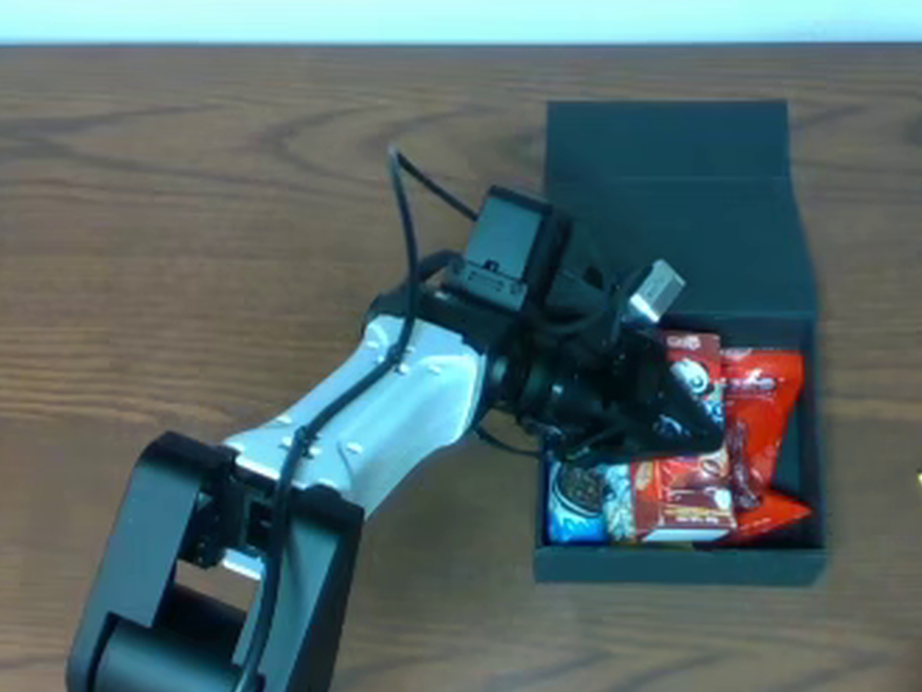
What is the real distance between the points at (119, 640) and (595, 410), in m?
0.359
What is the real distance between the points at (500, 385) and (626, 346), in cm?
12.6
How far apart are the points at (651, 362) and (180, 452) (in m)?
0.345
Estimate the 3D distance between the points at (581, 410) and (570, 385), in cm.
1.8
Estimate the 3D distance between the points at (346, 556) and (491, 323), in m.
0.217
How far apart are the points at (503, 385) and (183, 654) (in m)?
0.254
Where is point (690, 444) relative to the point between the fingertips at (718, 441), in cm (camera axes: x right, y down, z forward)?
-2.1, 0.3, -2.1
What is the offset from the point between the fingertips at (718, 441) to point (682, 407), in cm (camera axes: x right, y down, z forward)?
-2.6, -2.1, -1.7
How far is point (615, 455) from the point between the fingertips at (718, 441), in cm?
8.2
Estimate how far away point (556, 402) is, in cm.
78.6
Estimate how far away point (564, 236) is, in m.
0.768
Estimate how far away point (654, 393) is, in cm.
81.6
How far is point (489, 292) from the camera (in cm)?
74.3
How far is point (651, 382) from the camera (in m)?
0.813
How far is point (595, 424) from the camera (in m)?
0.800
